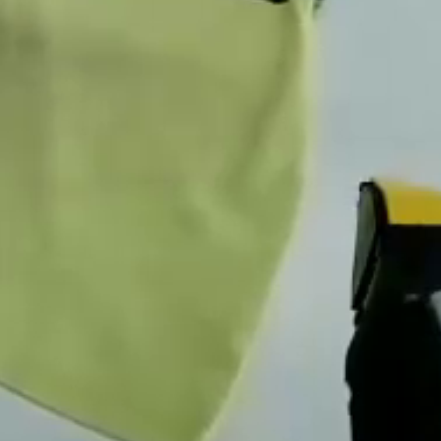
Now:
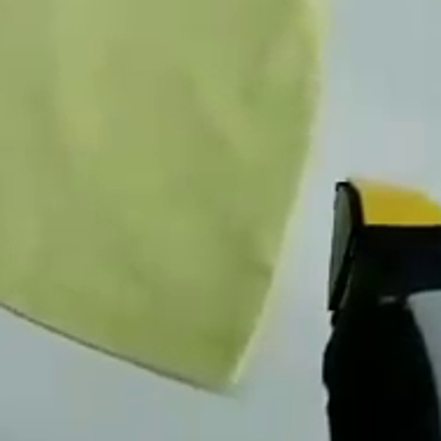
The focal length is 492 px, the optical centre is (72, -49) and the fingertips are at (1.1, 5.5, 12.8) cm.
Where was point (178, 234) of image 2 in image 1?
[157, 318]
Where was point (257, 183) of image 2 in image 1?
[237, 273]
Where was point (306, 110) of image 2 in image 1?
[290, 204]
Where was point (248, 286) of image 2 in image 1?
[216, 372]
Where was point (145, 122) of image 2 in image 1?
[130, 209]
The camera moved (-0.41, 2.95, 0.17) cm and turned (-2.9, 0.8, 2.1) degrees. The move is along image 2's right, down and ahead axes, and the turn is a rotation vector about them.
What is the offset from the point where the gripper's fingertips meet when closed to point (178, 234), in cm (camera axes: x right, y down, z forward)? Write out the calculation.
Same point in image 1: (157, 318)
Lens distortion: too large to triangulate
Depth by eye: about 15.1 cm
Right of the camera: about 3.8 cm
Down from the camera: about 10.0 cm
Offset = (right, down, depth) - fingertips = (3.8, 10.0, 15.1) - (1.1, 5.5, 12.8) = (2.7, 4.5, 2.3) cm
Would the fingertips close on that exact spot? no
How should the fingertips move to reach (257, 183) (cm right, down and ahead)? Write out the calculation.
Same point in image 1: (237, 273)
Lens distortion: too large to triangulate
Depth by eye: about 16.0 cm
Right of the camera: about 6.9 cm
Down from the camera: about 8.6 cm
Offset = (right, down, depth) - fingertips = (6.9, 8.6, 16.0) - (1.1, 5.5, 12.8) = (5.8, 3.1, 3.2) cm
Would the fingertips close on that exact spot? no
